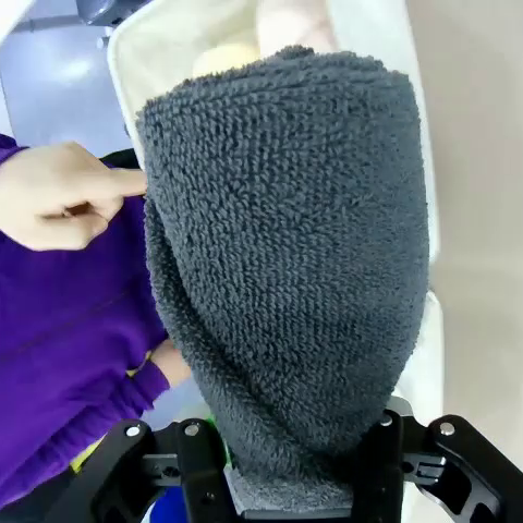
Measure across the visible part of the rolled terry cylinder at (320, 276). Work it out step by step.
Actual size ≈ 6.8 cm
Edges: (153, 290), (428, 268)
Size in pixels = √((428 − 153)² + (290 − 268)²) = 276 px
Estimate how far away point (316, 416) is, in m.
0.09
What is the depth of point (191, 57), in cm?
34.5
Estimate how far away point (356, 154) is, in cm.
7.5
